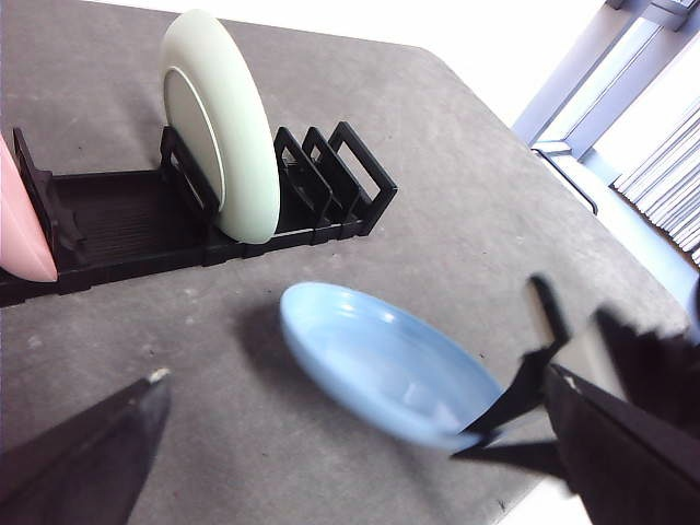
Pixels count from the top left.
1. Determine if the end effector, advanced 20cm along its pointing direction, would still be short of the black plate rack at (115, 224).
yes
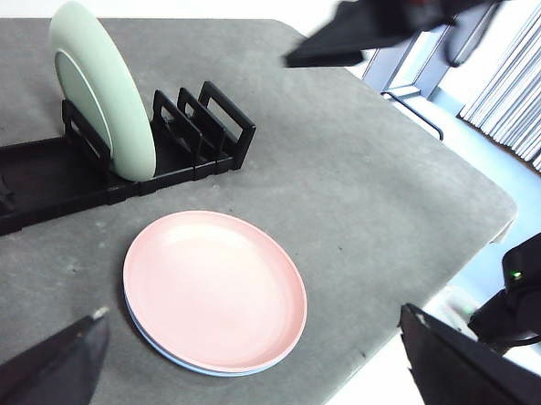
2. Determine if the end effector, advanced 70cm along its pointing direction, would still be short of the pink plate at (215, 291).
no
